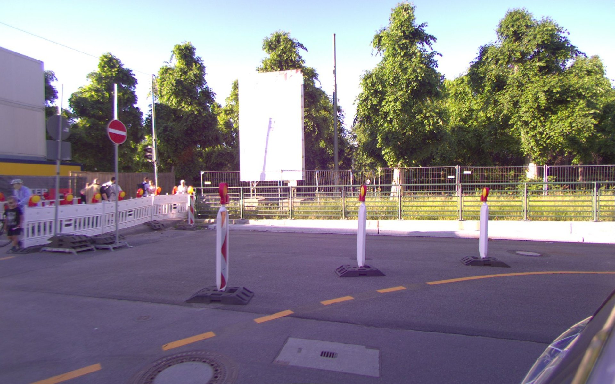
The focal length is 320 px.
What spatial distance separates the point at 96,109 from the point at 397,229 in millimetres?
21376

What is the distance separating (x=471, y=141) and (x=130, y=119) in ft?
80.8

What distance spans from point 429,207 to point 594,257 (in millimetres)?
5505

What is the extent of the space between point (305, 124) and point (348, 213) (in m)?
7.34

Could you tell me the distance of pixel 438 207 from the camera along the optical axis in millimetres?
11703

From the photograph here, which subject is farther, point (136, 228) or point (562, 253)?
point (136, 228)

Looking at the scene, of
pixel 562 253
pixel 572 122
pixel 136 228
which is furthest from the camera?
pixel 572 122

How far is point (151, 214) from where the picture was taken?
1173 cm

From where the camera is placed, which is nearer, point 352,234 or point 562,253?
point 562,253

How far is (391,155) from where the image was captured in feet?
59.4

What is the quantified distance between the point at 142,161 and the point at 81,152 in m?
15.6

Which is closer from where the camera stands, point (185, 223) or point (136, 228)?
point (136, 228)

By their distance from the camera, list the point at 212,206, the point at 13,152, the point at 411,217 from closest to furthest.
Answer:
1. the point at 411,217
2. the point at 212,206
3. the point at 13,152

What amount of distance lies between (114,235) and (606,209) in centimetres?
1575

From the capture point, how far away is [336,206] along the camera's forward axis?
41.6 ft

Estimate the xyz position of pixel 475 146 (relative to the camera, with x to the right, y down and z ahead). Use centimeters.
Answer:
(1299, -307, 2394)

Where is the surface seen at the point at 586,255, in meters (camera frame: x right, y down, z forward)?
(6.43, 1.48, 7.21)

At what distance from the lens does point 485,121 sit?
2203 centimetres

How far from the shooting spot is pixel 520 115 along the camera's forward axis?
1603 cm

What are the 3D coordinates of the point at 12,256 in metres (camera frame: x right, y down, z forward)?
(-6.30, 1.42, 6.87)

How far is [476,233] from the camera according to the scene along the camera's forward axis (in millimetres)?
10012

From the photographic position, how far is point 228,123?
87.4 feet

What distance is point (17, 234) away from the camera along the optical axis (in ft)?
25.3
